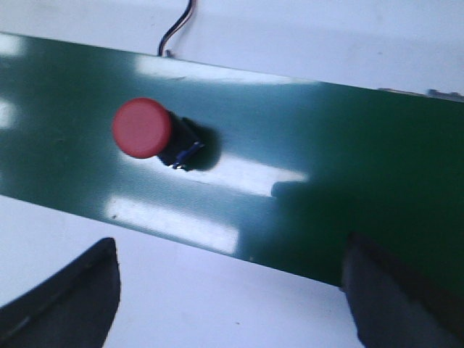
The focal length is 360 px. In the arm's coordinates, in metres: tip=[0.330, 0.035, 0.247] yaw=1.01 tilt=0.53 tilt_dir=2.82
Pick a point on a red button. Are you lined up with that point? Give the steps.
Red button: at (142, 127)
Going straight down, the gripper lands at: (266, 237)
Gap right in the picture ≈ -0.068 m
Gap up in the picture ≈ 0.071 m
Picture right, in the arm's axes = (cos(yaw), sin(yaw)) = (cos(1.01), sin(1.01)) = (0.532, 0.847)
Picture up, in the arm's axes = (-sin(yaw), cos(yaw)) = (-0.847, 0.532)
Move = gap right × picture right + gap up × picture up = -0.068 × (0.532, 0.847) + 0.071 × (-0.847, 0.532) = (-0.096, -0.020) m
New position = tip + move = (0.330, 0.035) + (-0.096, -0.020) = (0.234, 0.015) m
Distance to move = √((-0.096)² + (-0.020)²) = 0.098 m
Lined up (within 0.02 m)? 0.098 ≥ 0.02, so no
